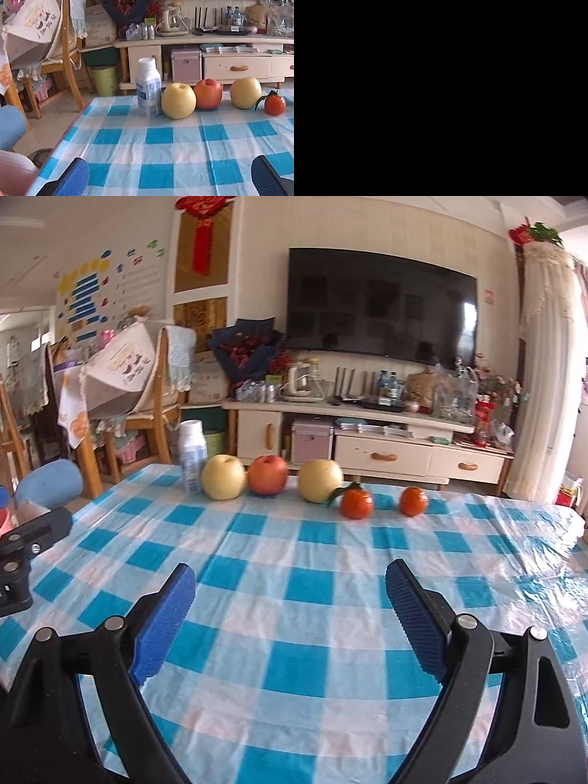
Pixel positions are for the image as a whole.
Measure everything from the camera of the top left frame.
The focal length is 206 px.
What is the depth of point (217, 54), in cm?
149.5
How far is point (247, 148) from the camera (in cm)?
37.2
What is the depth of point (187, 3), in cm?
159.7
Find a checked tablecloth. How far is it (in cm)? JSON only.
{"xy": [187, 182], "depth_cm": 31.1}
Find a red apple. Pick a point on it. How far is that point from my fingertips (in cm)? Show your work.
Where the fingertips would meet: pixel (171, 155), depth ≈ 13.1 cm
Red apple: pixel (207, 94), depth ≈ 48.7 cm
Ahead = object depth − fingertip depth = 48.7 − 13.1 = 35.6 cm
Right of the fingertips ≈ 8.7 cm
Down from the fingertips ≈ -5.3 cm
Straight-line distance = √(ahead² + right² + down²) = √(35.6² + 8.7² + (-5.3)²) = 37.0 cm
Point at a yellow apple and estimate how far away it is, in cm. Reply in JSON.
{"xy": [178, 100], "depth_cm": 45.1}
